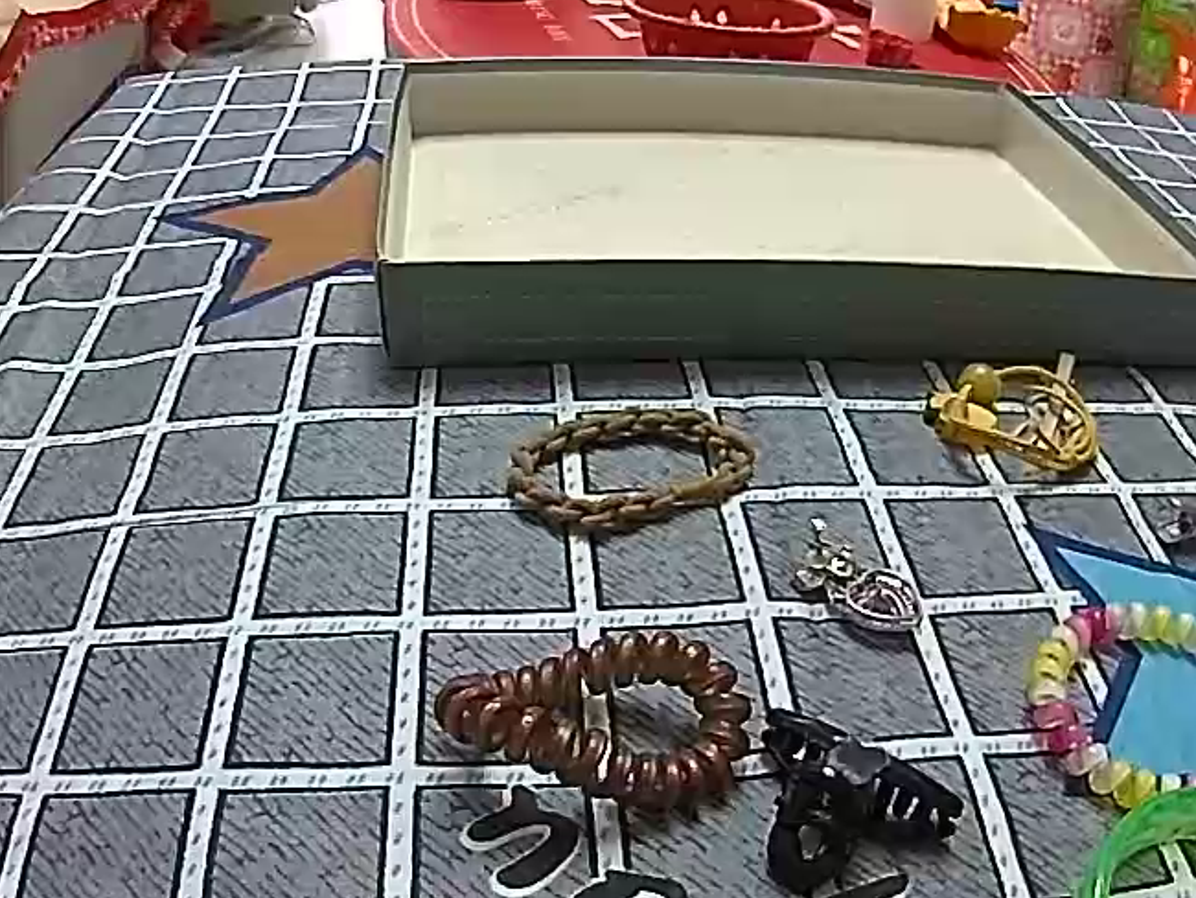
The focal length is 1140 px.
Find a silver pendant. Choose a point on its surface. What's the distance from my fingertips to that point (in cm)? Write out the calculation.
Where the fingertips would meet: at (504, 874), depth ≈ 13.1 cm
Silver pendant: at (865, 593), depth ≈ 25.2 cm
Ahead = object depth − fingertip depth = 25.2 − 13.1 = 12.1 cm
Right of the fingertips ≈ 8.3 cm
Down from the fingertips ≈ -3.1 cm
Total distance = √(ahead² + right² + down²) = √(12.1² + 8.3² + (-3.1)²) = 15.0 cm
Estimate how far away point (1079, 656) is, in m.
0.234
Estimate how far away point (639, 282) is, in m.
0.315
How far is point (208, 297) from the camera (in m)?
0.373
